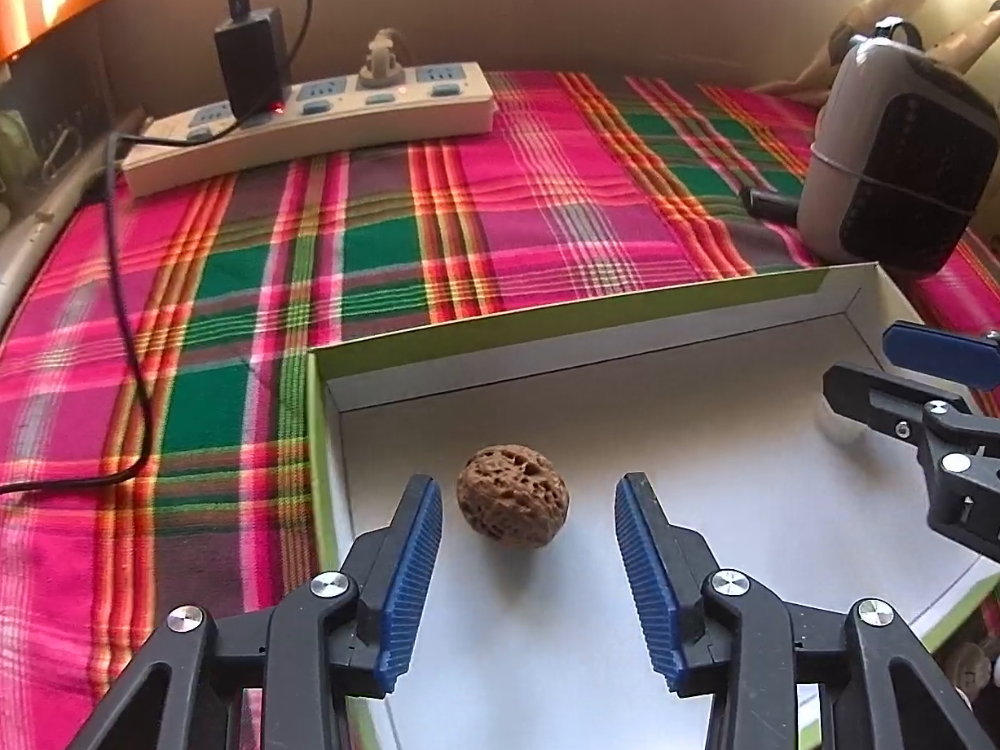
Looking through the camera, which side of the power strip at (x=324, y=116) does the brown wrinkled walnut at (x=510, y=491) sit on, left or right?
Answer: right
Would turning the camera left swing it away from or toward the power strip at (x=324, y=116)?
Answer: toward
